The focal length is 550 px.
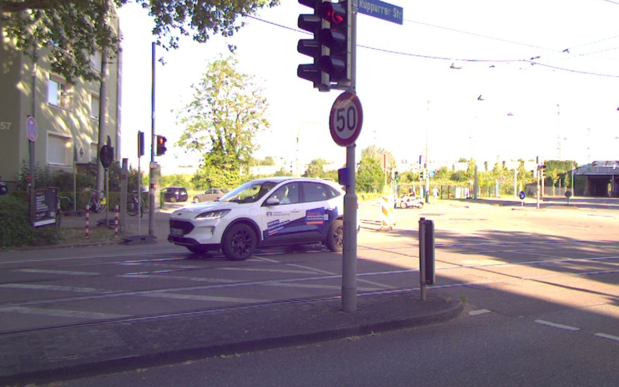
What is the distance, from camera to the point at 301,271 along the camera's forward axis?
907 cm

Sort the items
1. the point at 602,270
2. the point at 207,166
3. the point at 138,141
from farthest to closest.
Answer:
1. the point at 207,166
2. the point at 138,141
3. the point at 602,270

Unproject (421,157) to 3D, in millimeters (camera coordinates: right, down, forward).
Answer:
(9543, -3007, 46883)

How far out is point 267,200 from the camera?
37.8 feet

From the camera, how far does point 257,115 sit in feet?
202

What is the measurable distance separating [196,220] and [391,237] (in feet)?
19.0

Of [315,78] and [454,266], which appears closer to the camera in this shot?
[315,78]

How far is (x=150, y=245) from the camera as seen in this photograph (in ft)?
43.5

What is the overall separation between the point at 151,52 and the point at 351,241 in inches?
336

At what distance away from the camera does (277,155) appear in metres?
31.9

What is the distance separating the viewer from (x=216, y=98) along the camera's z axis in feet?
200

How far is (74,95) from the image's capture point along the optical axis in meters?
31.2

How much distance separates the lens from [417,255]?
6.63m

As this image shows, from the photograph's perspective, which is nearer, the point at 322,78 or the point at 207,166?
the point at 322,78

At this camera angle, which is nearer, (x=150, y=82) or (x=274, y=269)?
(x=274, y=269)

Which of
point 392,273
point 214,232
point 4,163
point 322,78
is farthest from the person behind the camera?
point 4,163

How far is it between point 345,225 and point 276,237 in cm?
211

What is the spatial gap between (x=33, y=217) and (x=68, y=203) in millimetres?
9875

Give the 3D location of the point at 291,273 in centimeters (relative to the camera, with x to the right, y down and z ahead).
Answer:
(-28, 123, 891)

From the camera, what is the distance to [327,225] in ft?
40.9

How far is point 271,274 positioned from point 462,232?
9510 millimetres

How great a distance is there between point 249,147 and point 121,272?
51.5 meters

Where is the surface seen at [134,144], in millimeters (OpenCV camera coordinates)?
(-4781, -1275, 15076)
